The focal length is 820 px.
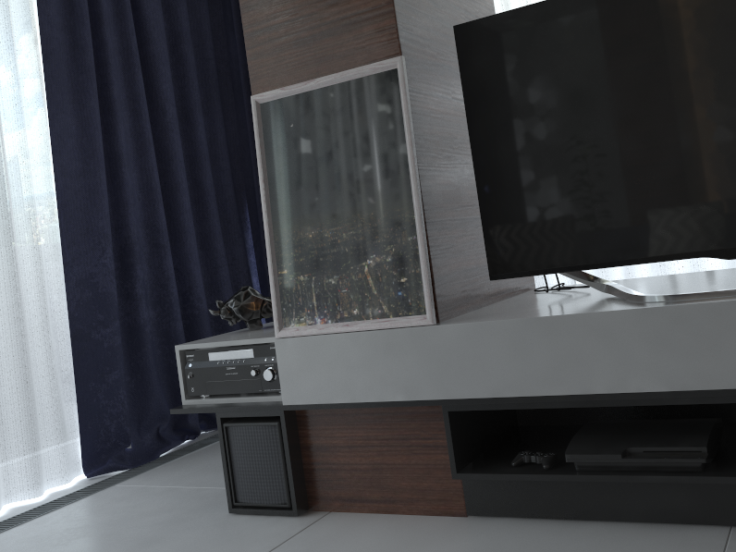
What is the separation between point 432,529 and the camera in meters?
2.10

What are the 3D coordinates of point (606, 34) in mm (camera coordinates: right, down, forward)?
(594, -601, 1990)

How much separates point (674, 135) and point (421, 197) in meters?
0.64

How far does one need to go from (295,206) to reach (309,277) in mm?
204

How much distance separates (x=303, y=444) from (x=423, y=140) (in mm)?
932

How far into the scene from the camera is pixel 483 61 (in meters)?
2.16

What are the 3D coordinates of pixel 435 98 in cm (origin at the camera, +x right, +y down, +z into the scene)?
(19, -50, 227)

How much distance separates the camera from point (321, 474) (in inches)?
93.0

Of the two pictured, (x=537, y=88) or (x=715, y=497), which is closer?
(x=715, y=497)

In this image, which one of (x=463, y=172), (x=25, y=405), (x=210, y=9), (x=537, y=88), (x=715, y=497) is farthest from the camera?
(x=210, y=9)

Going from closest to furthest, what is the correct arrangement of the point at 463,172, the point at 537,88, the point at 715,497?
1. the point at 715,497
2. the point at 537,88
3. the point at 463,172

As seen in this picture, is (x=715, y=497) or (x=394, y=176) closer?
(x=715, y=497)

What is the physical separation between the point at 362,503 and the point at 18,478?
1.39 metres

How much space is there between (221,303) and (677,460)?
1523 millimetres

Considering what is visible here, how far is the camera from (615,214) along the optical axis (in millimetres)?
2025

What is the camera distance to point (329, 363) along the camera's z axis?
88.4 inches

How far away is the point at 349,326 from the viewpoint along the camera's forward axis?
2.21m

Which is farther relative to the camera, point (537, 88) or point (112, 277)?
point (112, 277)

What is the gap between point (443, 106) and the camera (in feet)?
7.57

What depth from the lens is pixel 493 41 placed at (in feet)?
7.01

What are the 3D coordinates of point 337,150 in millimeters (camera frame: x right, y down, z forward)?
(-82, -344, 2214)

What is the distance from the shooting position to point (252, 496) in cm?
243

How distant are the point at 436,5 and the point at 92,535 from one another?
186 centimetres
